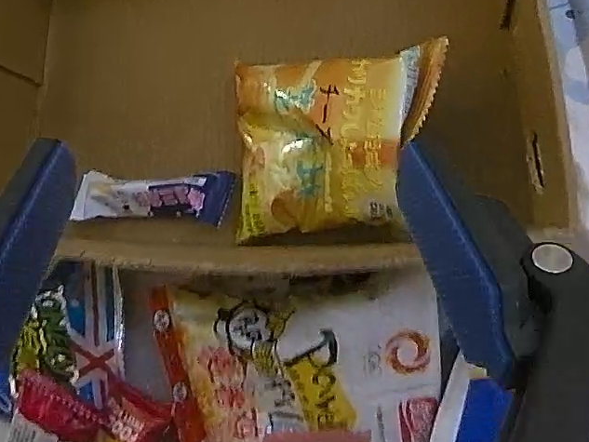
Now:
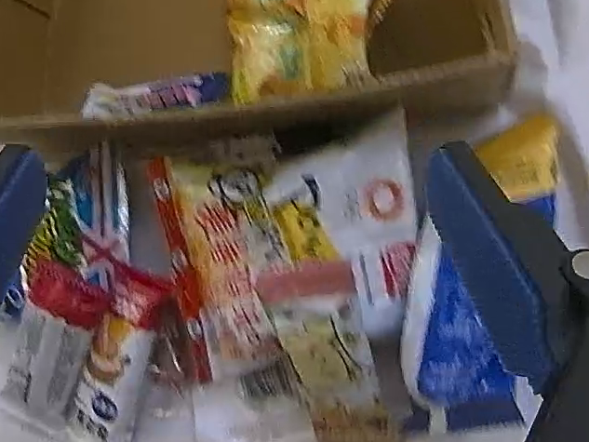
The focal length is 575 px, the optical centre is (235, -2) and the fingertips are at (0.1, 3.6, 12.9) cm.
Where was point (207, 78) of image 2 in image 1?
[212, 179]
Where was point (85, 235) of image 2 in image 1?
[77, 345]
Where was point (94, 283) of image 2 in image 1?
[87, 399]
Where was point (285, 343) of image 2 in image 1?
out of view
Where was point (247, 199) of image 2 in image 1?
[256, 348]
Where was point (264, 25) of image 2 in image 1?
[281, 135]
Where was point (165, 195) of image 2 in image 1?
[165, 327]
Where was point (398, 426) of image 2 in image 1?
out of view
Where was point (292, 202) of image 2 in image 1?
[307, 356]
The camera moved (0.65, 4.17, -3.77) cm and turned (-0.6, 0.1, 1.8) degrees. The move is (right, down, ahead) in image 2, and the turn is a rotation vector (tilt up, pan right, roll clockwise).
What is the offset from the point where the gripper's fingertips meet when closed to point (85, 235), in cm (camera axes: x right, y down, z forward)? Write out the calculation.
Same point in image 1: (77, 345)
Lens distortion: too large to triangulate
Estimated depth ≈ 26.1 cm
Right of the camera ≈ -7.5 cm
Down from the camera ≈ 11.8 cm
From the fingertips = (right, down, depth) - fingertips = (-7.5, 11.8, 26.1) - (0.1, 3.6, 12.9) = (-7.6, 8.2, 13.2) cm
Between the fingers? no
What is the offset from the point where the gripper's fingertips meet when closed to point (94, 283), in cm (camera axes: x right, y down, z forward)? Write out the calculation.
Same point in image 1: (87, 399)
Lens distortion: too large to triangulate
Estimated depth ≈ 24.1 cm
Right of the camera ≈ -6.6 cm
Down from the camera ≈ 13.4 cm
From the fingertips = (right, down, depth) - fingertips = (-6.6, 13.4, 24.1) - (0.1, 3.6, 12.9) = (-6.7, 9.8, 11.2) cm
Between the fingers? no
